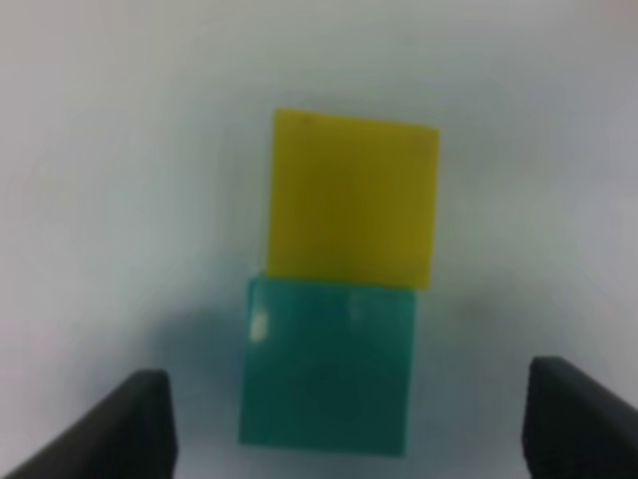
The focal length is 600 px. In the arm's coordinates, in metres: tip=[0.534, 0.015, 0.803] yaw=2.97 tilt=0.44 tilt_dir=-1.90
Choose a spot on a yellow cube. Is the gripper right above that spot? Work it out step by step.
Yellow cube: pixel (353, 195)
Spot straight below the gripper: (330, 378)
Offset right in the picture ≈ 0.005 m
Offset up in the picture ≈ 0.042 m
Picture right, in the arm's axes = (cos(yaw), sin(yaw)) = (cos(2.97), sin(2.97)) = (-0.985, 0.171)
Picture up, in the arm's axes = (-sin(yaw), cos(yaw)) = (-0.171, -0.985)
Move = offset right × picture right + offset up × picture up = 0.005 × (-0.985, 0.171) + 0.042 × (-0.171, -0.985) = (-0.012, -0.041) m
Target = tip + move = (0.534, 0.015) + (-0.012, -0.041) = (0.522, -0.026) m
Distance to move = √((-0.012)² + (-0.041)²) = 0.043 m
Lined up (within 0.02 m)? 0.043 ≥ 0.02, so no
